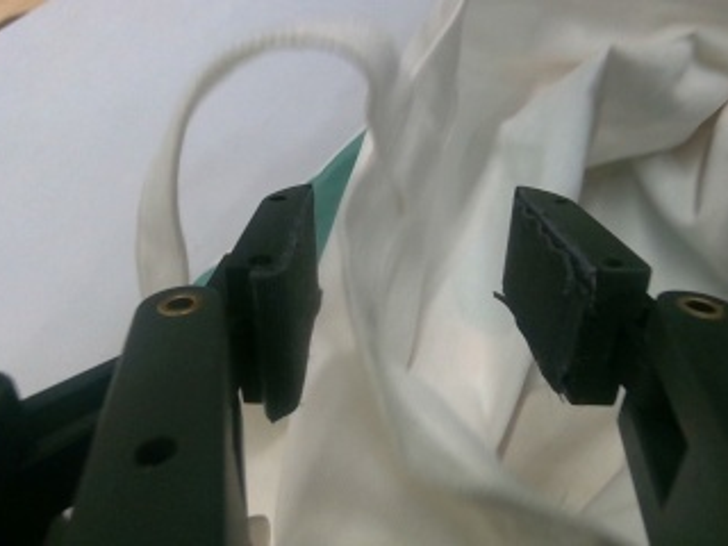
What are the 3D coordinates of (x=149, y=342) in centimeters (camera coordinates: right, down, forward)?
(-3.0, 1.0, 7.0)

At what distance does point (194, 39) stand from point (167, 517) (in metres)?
0.337

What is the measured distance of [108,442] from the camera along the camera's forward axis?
0.054m

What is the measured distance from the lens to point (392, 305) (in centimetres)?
21.2

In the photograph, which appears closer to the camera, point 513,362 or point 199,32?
point 513,362

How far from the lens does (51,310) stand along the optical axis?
22.8 centimetres

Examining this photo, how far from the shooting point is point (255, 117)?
28.9cm

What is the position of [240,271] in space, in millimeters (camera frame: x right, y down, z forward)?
(-21, 0, 83)

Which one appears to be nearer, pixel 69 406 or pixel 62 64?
pixel 69 406

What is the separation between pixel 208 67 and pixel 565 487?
29.3cm

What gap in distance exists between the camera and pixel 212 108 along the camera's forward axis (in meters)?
0.292

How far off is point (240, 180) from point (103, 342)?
10.4 centimetres

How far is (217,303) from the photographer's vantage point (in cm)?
7.9

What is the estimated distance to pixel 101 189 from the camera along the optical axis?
0.859ft

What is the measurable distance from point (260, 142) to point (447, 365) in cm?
16.4

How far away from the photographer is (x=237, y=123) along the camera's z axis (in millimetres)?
286

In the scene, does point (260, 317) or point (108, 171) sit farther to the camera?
point (108, 171)
